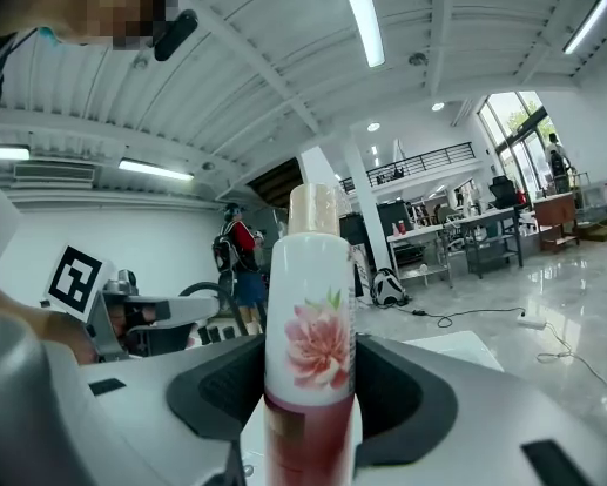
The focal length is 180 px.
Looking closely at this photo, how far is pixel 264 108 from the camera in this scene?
6.592ft

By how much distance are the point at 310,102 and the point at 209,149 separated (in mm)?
1717

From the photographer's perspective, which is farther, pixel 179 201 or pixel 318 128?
pixel 179 201

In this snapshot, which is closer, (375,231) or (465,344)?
(465,344)

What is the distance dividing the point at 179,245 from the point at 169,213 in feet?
2.46

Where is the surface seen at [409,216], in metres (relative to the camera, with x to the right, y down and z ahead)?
(1.619, -0.408, 2.429)

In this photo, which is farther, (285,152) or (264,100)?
(285,152)

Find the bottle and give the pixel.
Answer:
(309, 351)

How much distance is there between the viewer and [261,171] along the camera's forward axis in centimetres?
323.1

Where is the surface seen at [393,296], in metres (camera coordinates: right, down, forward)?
(1.128, 0.674, 2.001)

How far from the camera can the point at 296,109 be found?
1962 millimetres

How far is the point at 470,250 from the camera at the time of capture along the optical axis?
6.244ft

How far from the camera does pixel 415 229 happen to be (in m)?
2.24

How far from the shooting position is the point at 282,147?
110.56 inches

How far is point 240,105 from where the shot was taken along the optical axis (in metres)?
1.83

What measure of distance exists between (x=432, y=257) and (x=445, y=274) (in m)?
0.35

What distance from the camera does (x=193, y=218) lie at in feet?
12.41

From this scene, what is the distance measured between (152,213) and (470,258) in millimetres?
5639
